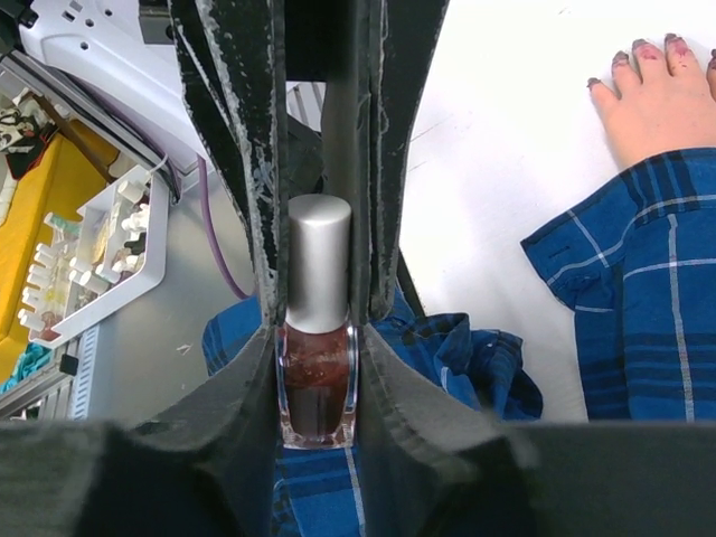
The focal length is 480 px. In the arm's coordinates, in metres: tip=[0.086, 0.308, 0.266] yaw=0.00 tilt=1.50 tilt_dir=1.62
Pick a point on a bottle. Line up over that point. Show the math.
Bottle: pixel (314, 335)
Where the gripper would land: (528, 476)
Offset right in the image ≈ 0.015 m, ignoring height (the point only appears left of the landing spot because of the viewpoint)
Offset up in the image ≈ -0.017 m, ignoring height (the point only appears above the landing spot because of the viewpoint)
Image right, in the arm's axes = (cos(yaw), sin(yaw)) = (cos(0.00), sin(0.00)) = (1.000, 0.000)
Image up, in the arm's axes = (-sin(yaw), cos(yaw)) = (0.000, 1.000)
Move = offset right · image right + offset up · image up = 0.015 · (1.000, 0.000) + (-0.017) · (0.000, 1.000) = (0.015, -0.017) m
Goal = tip + move = (0.086, 0.308) + (0.015, -0.017) = (0.101, 0.291) m
Distance to move = √(0.015² + (-0.017)²) = 0.023 m
Lined up already (within 0.02 m)? 0.023 ≥ 0.02, so no
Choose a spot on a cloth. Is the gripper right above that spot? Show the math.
Cloth: pixel (648, 257)
Where the gripper would land: (528, 476)
Offset right in the image ≈ 0.110 m
Offset up in the image ≈ 0.108 m
Image right, in the arm's axes = (cos(yaw), sin(yaw)) = (cos(0.00), sin(0.00)) = (1.000, 0.000)
Image up, in the arm's axes = (-sin(yaw), cos(yaw)) = (0.000, 1.000)
Move = offset right · image right + offset up · image up = 0.110 · (1.000, 0.000) + 0.108 · (0.000, 1.000) = (0.110, 0.108) m
Goal = tip + move = (0.086, 0.308) + (0.110, 0.108) = (0.196, 0.416) m
Distance to move = √(0.110² + 0.108²) = 0.154 m
Lined up (within 0.02 m)? 0.154 ≥ 0.02, so no
